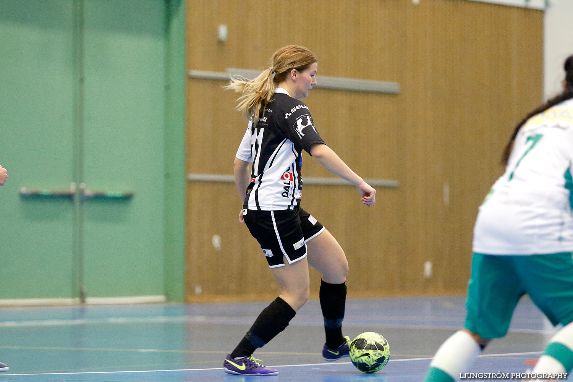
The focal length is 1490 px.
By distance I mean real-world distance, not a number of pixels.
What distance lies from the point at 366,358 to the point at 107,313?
360 inches

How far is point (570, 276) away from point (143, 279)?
15.9m

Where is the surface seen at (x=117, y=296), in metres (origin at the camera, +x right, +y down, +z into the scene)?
(-2.28, 1.42, 20.09)

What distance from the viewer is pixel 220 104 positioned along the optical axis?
20.9 meters

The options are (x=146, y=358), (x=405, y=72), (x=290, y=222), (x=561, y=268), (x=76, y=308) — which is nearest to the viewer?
(x=561, y=268)

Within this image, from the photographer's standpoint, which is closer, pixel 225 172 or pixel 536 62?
pixel 225 172

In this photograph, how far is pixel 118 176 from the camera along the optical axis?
792 inches

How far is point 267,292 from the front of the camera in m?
21.4

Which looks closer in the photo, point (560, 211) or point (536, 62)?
point (560, 211)

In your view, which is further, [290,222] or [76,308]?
[76,308]

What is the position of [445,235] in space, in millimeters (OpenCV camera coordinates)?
(2592, 727, 24359)

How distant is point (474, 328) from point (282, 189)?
3004 mm

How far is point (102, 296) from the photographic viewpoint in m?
19.9

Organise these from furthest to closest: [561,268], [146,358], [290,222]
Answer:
[146,358]
[290,222]
[561,268]

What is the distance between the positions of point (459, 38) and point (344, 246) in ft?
14.6

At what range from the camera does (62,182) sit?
19.5 meters

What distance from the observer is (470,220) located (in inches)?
976

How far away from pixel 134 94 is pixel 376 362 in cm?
1264

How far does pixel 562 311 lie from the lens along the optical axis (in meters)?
4.90

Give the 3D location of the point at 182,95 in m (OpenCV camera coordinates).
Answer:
(-1.44, -1.32, 20.61)

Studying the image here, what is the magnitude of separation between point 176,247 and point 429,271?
5.16 meters

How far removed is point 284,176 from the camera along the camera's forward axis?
26.6ft

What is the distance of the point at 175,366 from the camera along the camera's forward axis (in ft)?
29.0
